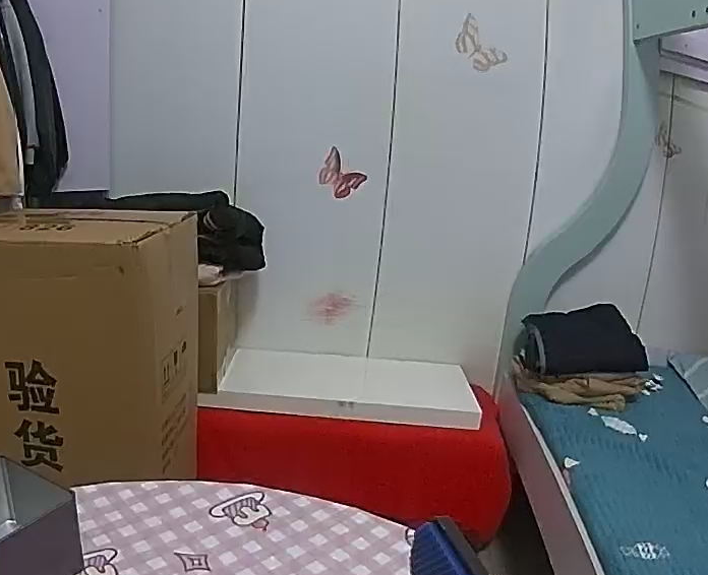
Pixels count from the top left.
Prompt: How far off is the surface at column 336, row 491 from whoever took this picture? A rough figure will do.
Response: 145 cm

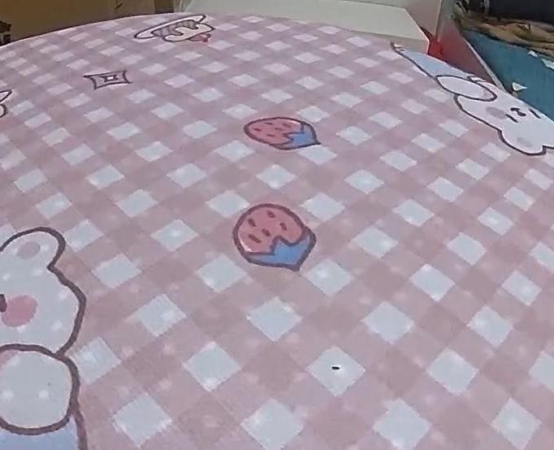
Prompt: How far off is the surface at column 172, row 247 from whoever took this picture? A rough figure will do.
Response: 17 cm

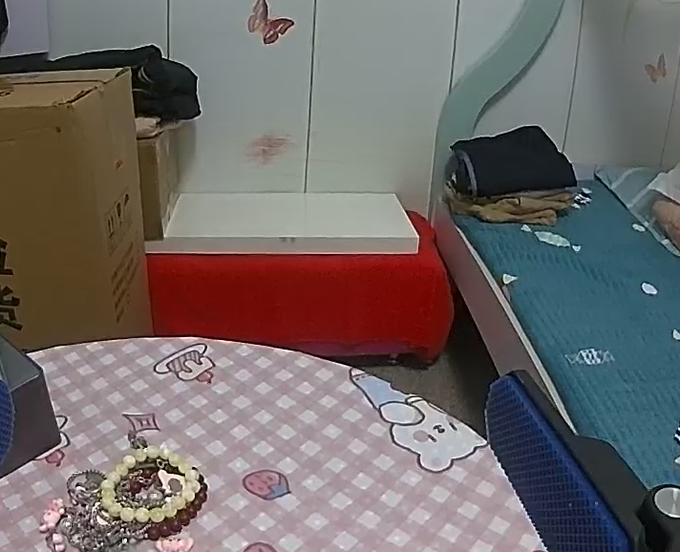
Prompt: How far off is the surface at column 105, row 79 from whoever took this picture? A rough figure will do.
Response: 99 cm

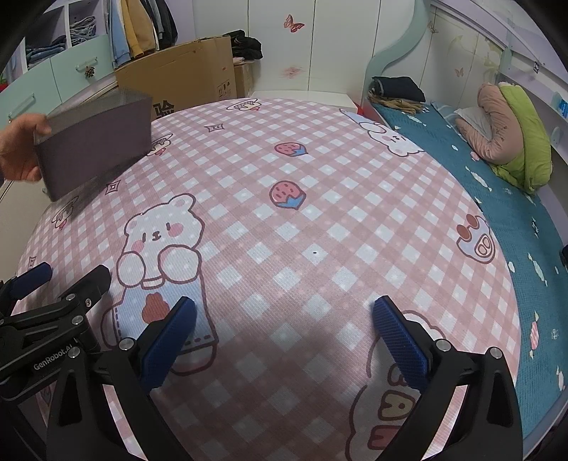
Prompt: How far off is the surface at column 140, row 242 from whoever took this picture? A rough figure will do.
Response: 14 cm

